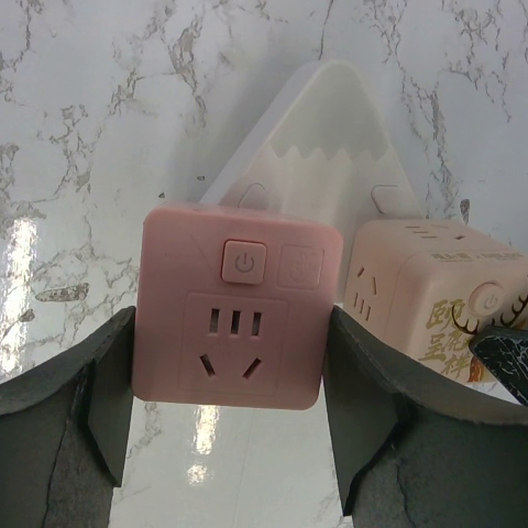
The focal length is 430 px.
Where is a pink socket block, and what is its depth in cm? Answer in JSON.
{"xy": [237, 283], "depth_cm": 12.6}
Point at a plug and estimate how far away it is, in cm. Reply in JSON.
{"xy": [430, 281], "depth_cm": 15.3}
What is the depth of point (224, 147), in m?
0.229
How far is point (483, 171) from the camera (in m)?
0.264
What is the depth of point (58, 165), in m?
0.213
